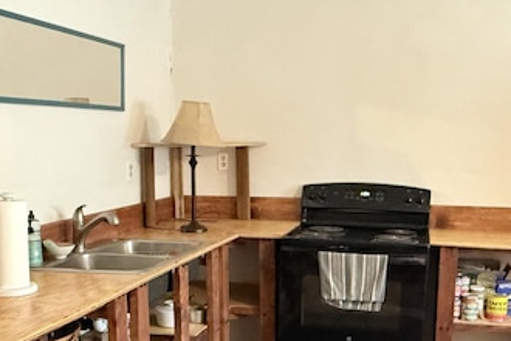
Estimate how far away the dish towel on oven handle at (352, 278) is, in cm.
299.4
